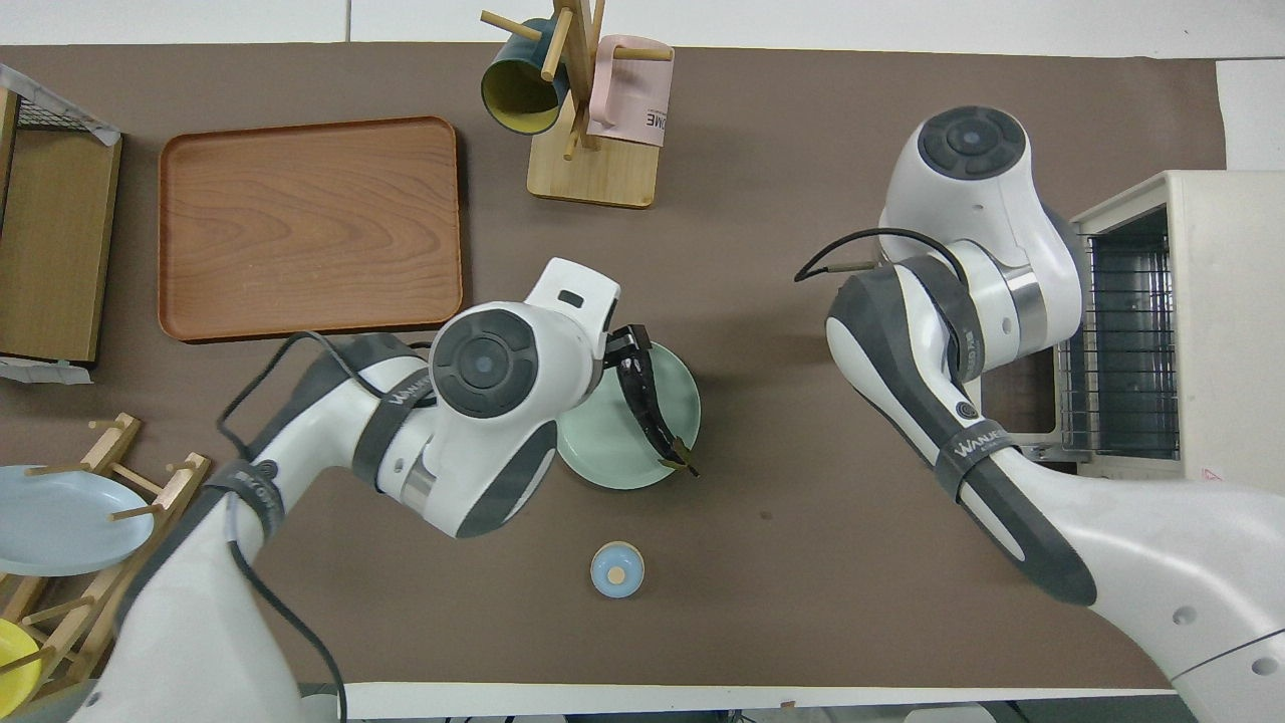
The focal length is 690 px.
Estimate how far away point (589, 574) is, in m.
0.823
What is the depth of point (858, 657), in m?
0.817
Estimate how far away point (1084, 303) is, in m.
0.466
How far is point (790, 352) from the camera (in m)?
0.853
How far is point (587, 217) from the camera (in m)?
0.875
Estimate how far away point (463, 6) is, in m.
0.889
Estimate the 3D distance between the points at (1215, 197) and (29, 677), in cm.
129.7
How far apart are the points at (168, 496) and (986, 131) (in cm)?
91.4
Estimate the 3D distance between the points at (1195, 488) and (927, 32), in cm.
72.6
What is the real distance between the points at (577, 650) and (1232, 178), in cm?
84.9
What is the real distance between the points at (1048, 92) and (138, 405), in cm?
121.0
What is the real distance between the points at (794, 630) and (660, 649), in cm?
16.2
